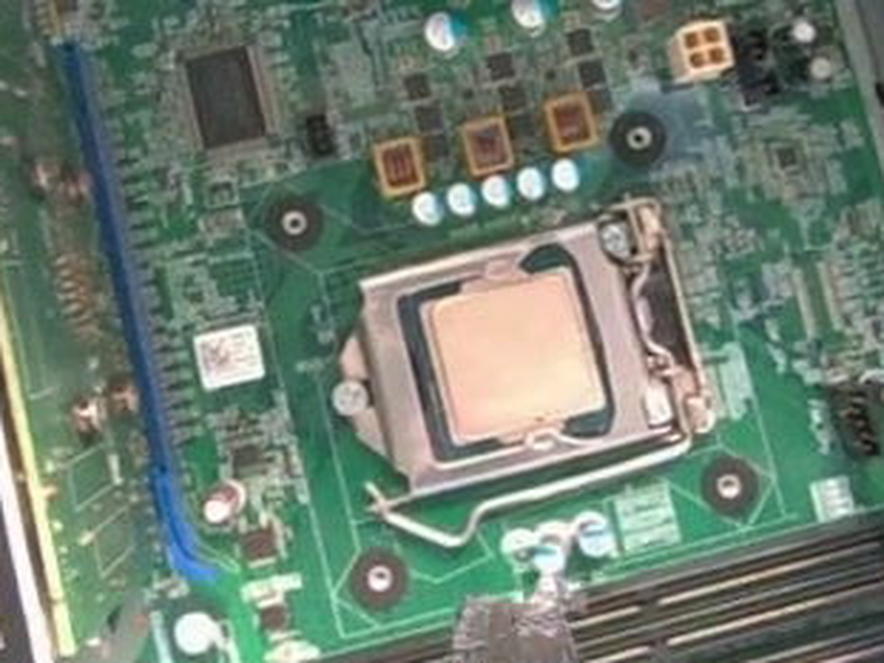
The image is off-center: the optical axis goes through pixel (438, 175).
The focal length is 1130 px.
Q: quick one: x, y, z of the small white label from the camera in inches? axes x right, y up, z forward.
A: -1.8, -1.5, 9.3
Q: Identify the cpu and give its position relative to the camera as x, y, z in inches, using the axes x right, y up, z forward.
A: 0.6, -1.5, 9.1
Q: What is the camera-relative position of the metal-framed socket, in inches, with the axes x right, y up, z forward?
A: -0.4, -2.1, 9.1
